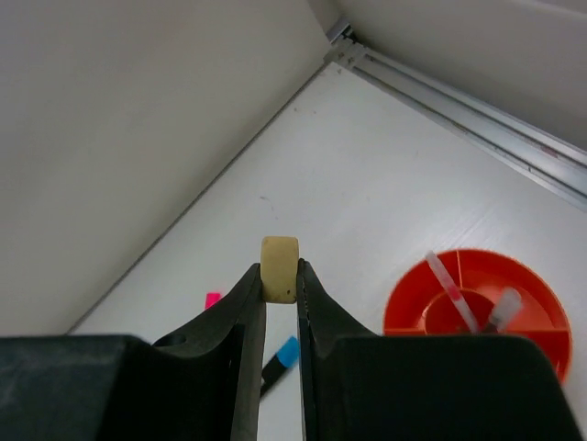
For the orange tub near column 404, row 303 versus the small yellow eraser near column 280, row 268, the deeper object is the orange tub.
